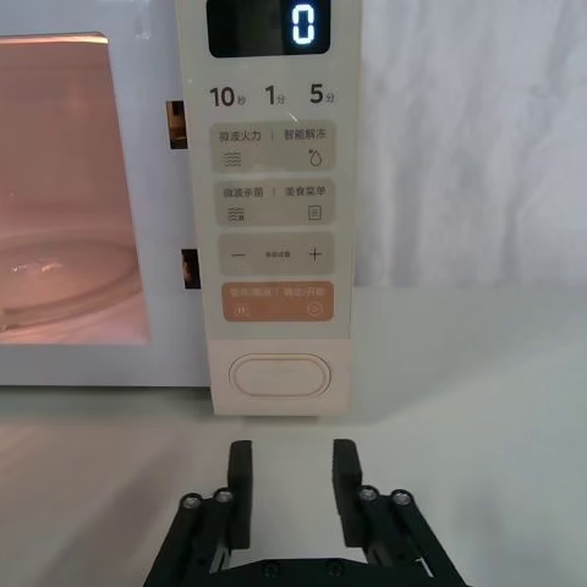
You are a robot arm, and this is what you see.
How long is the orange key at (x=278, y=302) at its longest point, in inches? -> Physically, the orange key at (x=278, y=302) is about 2.2 inches in length.
